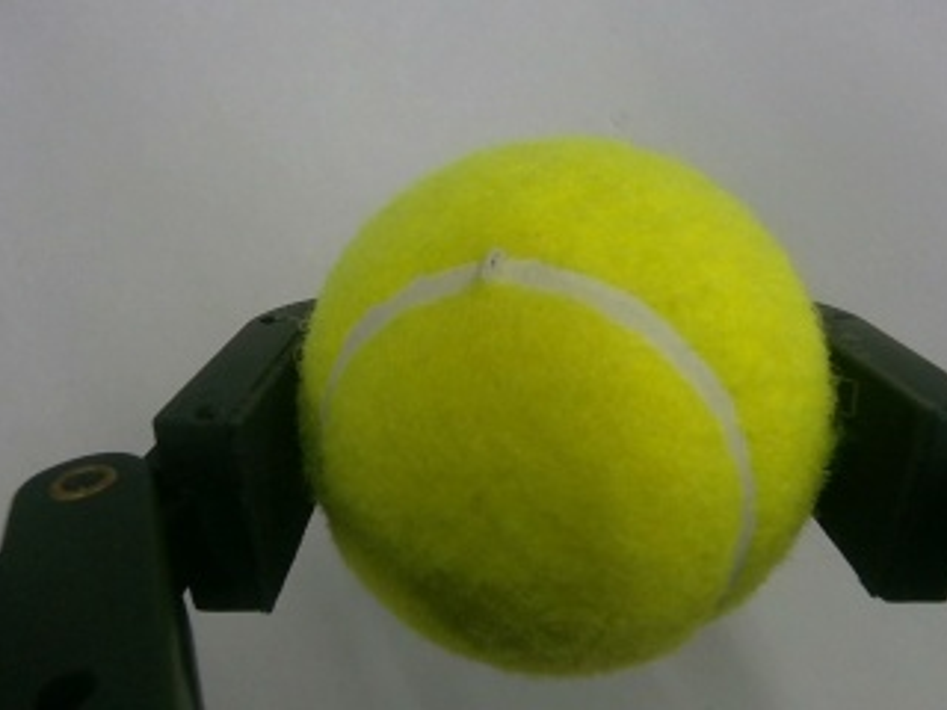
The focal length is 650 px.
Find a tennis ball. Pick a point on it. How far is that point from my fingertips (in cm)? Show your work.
Where the fingertips would meet: pixel (552, 392), depth ≈ 11.2 cm
Tennis ball: pixel (566, 397), depth ≈ 6.3 cm
Ahead = object depth − fingertip depth = 6.3 − 11.2 = -4.9 cm
Right of the fingertips ≈ -0.3 cm
Down from the fingertips ≈ -0.2 cm
Straight-line distance = √(ahead² + right² + down²) = √((-4.9)² + (-0.3)² + (-0.2)²) = 4.9 cm
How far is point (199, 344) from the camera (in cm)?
15.6
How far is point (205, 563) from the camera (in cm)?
7.5
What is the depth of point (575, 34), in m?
0.169
